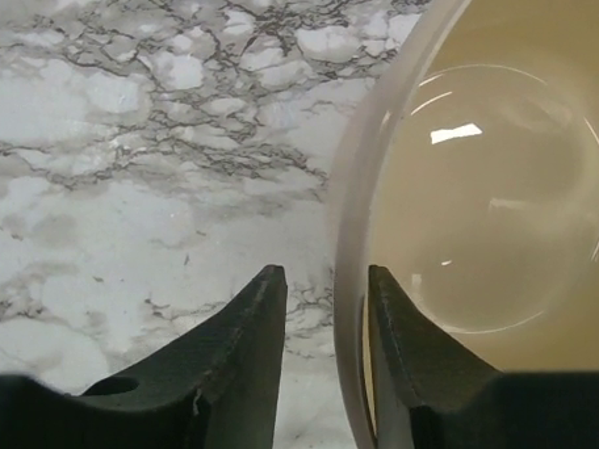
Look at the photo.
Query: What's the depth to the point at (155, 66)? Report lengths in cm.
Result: It's 35.5 centimetres away.
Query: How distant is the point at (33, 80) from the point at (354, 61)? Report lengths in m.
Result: Around 0.195 metres, point to point.
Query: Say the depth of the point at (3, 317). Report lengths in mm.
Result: The camera is 372 millimetres from the point at (3, 317).
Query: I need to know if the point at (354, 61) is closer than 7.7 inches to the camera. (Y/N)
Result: N
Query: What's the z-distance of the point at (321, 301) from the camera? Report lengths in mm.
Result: Estimated at 378 millimetres.
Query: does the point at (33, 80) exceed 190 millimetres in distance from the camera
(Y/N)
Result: Y
